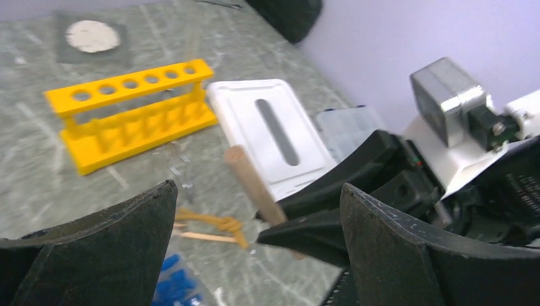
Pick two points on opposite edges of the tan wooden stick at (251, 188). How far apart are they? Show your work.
Actual span ≈ 1.3 cm
Opposite edges: (245, 192), (262, 181)
Span in the image = √((262 - 245)² + (192 - 181)²) = 20 px
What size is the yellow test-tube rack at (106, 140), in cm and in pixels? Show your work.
Actual span ≈ 30.1 cm
Opposite edges: (59, 135), (210, 77)
Span in the image = √((210 - 59)² + (135 - 77)²) = 162 px
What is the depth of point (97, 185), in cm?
39.2
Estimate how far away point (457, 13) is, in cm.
58.4
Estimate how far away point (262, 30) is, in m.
0.78
